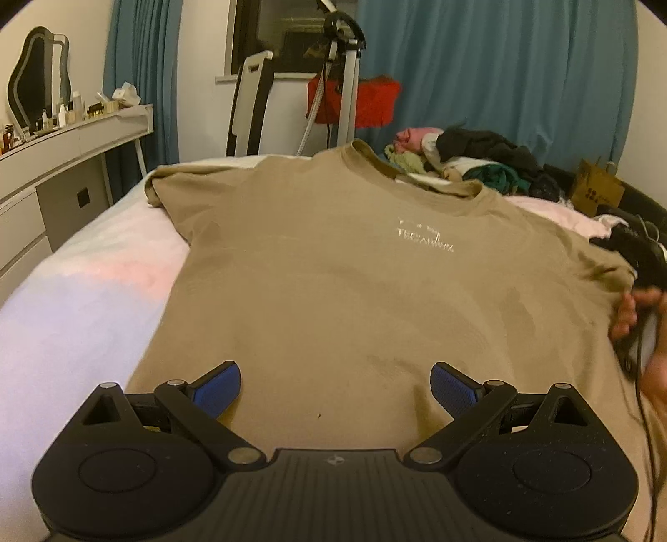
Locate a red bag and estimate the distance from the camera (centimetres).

x=377, y=102, 100 centimetres

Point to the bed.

x=84, y=292

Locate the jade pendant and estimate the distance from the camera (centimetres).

I don't see the jade pendant anywhere in the frame.

